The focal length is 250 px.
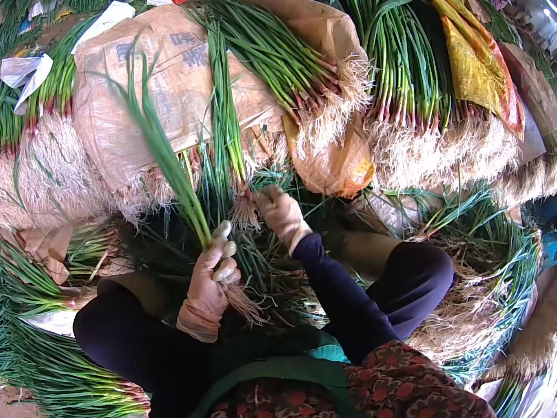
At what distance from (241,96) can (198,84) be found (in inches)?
4.24

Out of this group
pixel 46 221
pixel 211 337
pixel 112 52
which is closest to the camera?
pixel 211 337

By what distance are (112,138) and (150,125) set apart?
85 mm

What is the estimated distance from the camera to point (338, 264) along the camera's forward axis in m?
0.398

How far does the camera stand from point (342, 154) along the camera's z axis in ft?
1.800

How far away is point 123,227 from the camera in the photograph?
0.602m

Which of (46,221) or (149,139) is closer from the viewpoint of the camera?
(149,139)

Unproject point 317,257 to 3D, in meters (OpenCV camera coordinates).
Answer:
(0.065, 0.081, 0.410)

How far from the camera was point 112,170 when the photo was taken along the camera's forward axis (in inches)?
15.73

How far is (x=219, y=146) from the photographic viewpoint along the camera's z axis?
20.52 inches

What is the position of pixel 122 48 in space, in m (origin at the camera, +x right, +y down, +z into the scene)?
(-0.338, -0.368, 0.398)

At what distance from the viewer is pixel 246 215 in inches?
21.60

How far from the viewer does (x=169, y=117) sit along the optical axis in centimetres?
47.3

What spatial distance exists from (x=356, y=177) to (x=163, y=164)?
42.6 cm

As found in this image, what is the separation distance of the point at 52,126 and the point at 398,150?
0.698 meters

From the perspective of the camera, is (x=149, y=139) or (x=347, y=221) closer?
(x=149, y=139)

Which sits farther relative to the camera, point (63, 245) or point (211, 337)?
point (63, 245)

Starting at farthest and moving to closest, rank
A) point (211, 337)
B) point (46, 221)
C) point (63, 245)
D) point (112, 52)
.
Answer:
point (63, 245), point (46, 221), point (112, 52), point (211, 337)

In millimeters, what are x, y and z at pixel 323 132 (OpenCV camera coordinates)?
(101, -164, 523)

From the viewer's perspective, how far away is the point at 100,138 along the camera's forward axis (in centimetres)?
38.1

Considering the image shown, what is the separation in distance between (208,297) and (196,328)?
0.052 m

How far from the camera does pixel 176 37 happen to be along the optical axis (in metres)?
0.519

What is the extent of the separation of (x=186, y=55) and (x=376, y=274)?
68.3 cm
